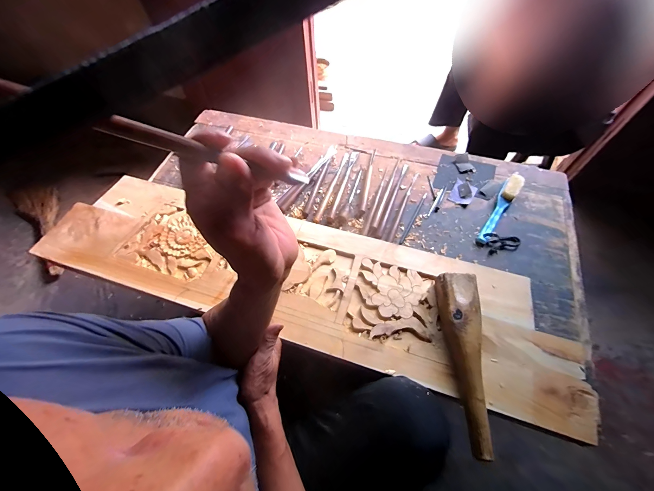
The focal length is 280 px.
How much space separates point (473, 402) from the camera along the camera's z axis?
427 mm

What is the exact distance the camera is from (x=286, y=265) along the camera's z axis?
0.948ft

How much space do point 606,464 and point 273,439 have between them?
1.14 m

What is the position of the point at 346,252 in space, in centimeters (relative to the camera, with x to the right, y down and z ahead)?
(4.1, 1.5, 59.6)

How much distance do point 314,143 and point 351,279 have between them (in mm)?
482

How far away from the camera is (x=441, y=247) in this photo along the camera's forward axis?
2.142ft

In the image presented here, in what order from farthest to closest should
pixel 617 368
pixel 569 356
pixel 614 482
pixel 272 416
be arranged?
1. pixel 617 368
2. pixel 614 482
3. pixel 569 356
4. pixel 272 416

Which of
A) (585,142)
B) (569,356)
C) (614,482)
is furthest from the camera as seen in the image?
(585,142)

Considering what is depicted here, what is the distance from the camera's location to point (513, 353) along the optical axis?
0.49 metres

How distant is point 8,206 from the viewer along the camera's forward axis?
147.5cm

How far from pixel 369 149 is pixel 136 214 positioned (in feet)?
2.06

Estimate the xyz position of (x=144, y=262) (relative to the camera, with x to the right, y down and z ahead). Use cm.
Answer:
(-39.0, 3.6, 60.1)

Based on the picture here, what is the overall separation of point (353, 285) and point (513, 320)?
11.70 inches

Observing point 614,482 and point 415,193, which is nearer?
point 415,193

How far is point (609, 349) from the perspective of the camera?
96.4 centimetres

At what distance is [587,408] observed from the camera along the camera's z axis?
1.404ft

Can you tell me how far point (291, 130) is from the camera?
0.88 meters

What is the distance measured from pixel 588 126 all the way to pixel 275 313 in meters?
1.36

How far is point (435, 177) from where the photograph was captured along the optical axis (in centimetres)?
75.6

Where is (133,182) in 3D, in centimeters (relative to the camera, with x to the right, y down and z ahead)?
(-50.1, -16.3, 72.8)

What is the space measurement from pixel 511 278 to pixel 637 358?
0.83m

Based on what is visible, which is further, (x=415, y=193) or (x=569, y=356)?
(x=415, y=193)

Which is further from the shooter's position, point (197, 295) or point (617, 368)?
point (617, 368)
